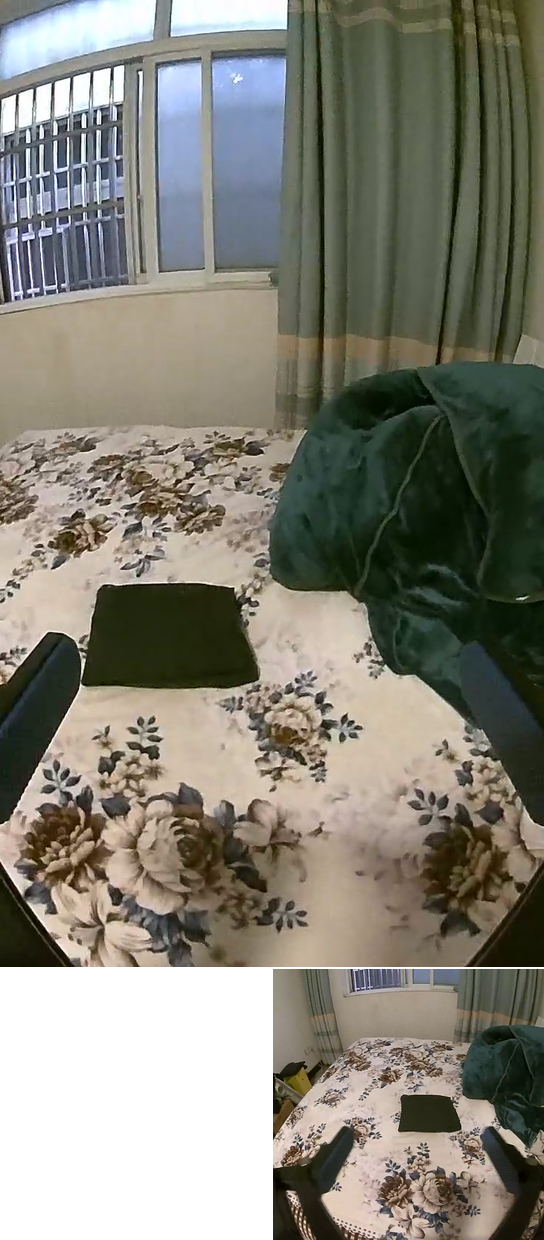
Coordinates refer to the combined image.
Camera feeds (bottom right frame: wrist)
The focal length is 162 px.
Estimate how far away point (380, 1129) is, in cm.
77.8
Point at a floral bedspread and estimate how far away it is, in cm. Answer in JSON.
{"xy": [390, 1070], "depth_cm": 116.8}
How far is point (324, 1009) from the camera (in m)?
1.516
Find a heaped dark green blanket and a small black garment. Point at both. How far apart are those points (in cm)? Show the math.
Heaped dark green blanket: at (521, 1080), depth ≈ 81.6 cm
Small black garment: at (429, 1114), depth ≈ 85.3 cm
Difference in the image plane ≈ 58.2 cm
Depth difference = 85.3 - 81.6 = 3.7 cm
Straight-line distance = sqrt(difference in the image plane^2 + depth difference^2) = sqrt(58.2^2 + 3.7^2) = 58.3 cm
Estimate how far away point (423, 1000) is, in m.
1.469
